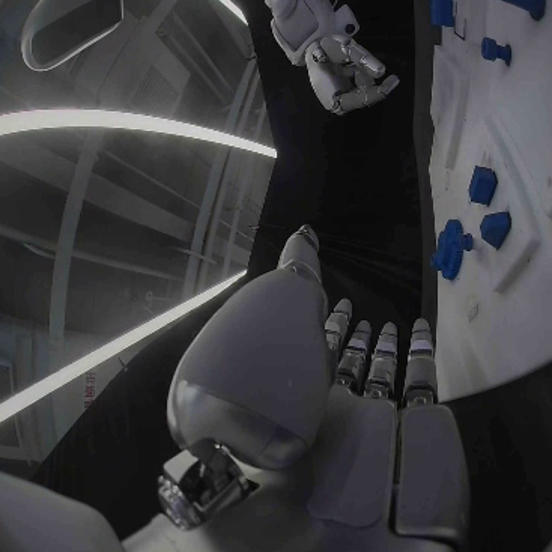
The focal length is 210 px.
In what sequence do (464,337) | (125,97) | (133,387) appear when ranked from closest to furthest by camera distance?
(464,337) < (133,387) < (125,97)

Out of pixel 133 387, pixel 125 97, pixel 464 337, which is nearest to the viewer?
pixel 464 337

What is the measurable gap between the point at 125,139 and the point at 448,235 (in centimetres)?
259.9

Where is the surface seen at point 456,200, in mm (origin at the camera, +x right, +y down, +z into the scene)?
(220, -70, 178)

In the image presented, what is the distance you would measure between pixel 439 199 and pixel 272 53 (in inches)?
54.71

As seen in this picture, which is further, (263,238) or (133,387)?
(263,238)

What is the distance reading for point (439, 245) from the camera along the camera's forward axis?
193 millimetres

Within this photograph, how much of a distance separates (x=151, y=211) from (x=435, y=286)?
2.596 m

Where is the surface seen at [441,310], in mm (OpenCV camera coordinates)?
(219, 41, 213)

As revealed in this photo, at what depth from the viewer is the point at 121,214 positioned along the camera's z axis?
1.770 metres

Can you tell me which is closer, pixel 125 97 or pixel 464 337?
pixel 464 337

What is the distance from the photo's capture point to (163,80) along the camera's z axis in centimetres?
175.1

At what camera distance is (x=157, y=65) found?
1.604 meters

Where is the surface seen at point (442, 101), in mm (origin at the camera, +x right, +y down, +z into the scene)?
(226, -187, 174)

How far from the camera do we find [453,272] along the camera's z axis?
17.4cm

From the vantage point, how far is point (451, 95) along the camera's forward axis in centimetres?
14.1

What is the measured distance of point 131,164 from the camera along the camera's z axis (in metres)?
1.800

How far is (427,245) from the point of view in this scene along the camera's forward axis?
33.6cm

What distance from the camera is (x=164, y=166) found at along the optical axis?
2.184m

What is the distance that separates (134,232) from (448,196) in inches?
104.75

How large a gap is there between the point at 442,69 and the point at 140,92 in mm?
2638

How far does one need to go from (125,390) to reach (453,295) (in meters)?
1.293

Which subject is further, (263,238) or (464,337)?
(263,238)
